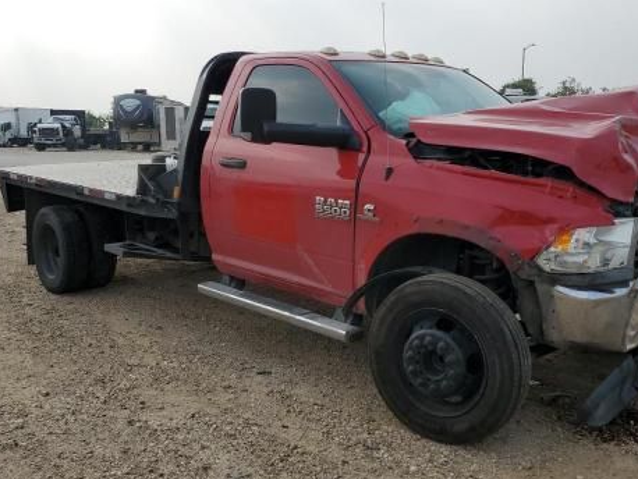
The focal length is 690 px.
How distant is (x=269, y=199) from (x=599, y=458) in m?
2.36

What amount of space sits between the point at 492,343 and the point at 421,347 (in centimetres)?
39

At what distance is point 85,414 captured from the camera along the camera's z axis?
3.81 m

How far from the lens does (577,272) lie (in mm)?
3028

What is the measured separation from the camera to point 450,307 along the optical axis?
3244 mm

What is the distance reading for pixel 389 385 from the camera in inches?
140

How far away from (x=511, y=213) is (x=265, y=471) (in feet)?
5.37

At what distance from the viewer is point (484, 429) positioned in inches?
126

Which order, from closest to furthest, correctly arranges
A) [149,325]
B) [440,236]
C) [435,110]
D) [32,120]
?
1. [440,236]
2. [435,110]
3. [149,325]
4. [32,120]

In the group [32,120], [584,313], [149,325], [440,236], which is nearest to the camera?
[584,313]

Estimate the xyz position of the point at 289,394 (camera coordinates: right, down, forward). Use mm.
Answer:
(-174, 913, 4080)

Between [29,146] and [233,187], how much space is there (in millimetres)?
54596

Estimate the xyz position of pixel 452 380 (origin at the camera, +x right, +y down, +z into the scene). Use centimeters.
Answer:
(64, 68, 328)

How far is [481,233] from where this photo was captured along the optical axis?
3.21 metres

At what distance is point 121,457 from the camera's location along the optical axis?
10.9 ft

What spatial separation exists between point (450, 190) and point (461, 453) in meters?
1.28

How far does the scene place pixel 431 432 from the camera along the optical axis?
338 centimetres

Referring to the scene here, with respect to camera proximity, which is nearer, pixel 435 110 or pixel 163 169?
pixel 435 110

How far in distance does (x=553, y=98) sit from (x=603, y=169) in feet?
3.68

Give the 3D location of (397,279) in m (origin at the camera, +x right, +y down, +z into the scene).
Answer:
(0.43, 0.22, 3.79)

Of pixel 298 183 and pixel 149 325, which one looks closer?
pixel 298 183

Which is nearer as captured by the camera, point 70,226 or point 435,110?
point 435,110

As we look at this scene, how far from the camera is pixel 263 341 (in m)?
5.02
